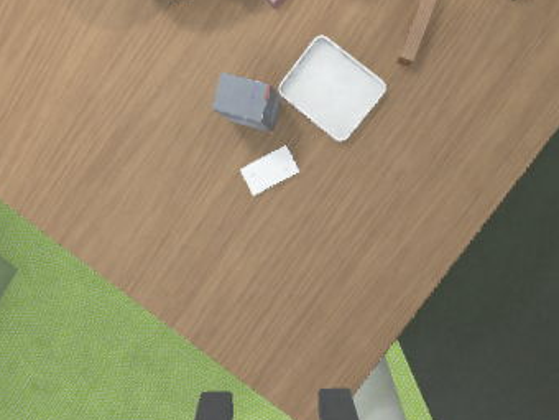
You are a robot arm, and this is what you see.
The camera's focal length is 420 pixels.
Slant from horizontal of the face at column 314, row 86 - 0°
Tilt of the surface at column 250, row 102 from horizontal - 0°
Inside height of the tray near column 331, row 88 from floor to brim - 1.2 cm
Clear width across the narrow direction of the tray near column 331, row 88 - 7.7 cm
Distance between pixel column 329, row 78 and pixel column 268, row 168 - 12.5 cm
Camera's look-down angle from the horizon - 82°
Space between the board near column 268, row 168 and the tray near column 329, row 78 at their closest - 4.0 cm
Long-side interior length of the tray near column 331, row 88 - 9.5 cm
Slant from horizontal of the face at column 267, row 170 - 0°
